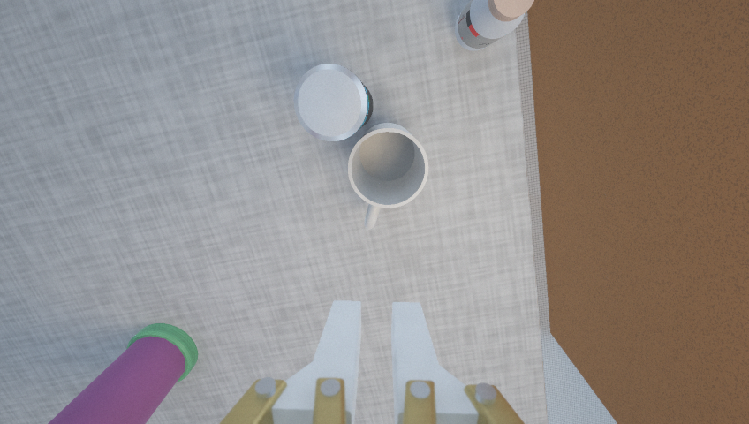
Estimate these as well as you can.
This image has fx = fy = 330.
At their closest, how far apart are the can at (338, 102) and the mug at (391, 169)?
roughly 0.7 cm
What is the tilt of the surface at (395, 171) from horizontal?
roughly 0°
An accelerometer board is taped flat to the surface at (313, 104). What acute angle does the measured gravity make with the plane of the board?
roughly 90°
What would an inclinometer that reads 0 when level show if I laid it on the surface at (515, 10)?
roughly 1°
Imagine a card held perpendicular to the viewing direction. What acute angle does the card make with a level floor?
roughly 18°
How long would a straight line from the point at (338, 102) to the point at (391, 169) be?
roughly 15.3 cm
